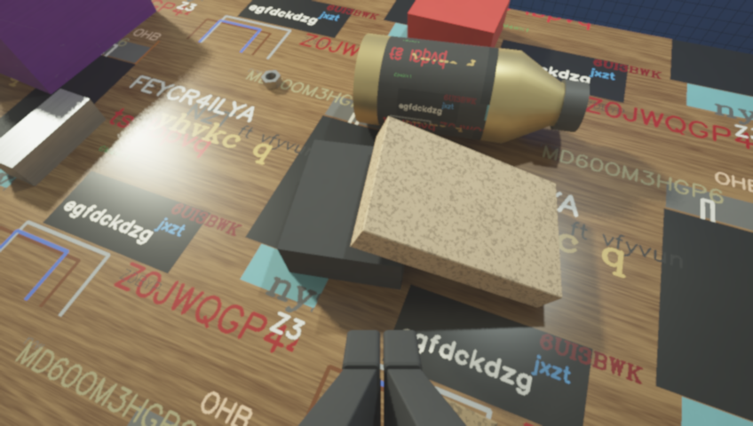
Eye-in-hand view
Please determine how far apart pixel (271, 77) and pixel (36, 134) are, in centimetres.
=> 16
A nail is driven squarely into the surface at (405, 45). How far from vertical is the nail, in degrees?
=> 5
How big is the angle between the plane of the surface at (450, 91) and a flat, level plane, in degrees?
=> 50
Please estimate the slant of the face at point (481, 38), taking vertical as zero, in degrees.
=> 0
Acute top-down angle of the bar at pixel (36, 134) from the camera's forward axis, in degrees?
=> 27
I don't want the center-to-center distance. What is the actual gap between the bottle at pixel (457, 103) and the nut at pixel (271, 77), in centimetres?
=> 7
